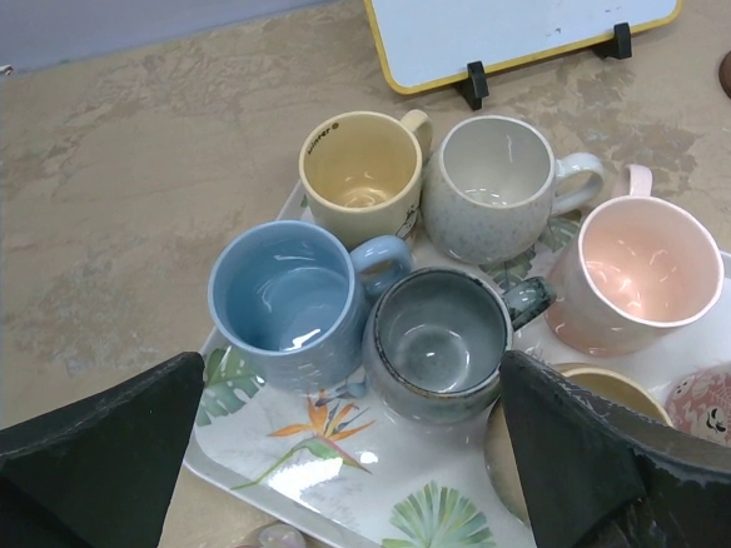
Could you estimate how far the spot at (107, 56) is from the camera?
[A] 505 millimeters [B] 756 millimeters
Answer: A
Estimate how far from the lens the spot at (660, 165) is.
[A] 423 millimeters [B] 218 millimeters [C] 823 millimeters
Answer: A
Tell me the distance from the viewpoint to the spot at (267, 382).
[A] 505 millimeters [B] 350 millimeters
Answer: B
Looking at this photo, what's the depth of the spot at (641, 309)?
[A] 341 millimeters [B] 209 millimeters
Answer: A
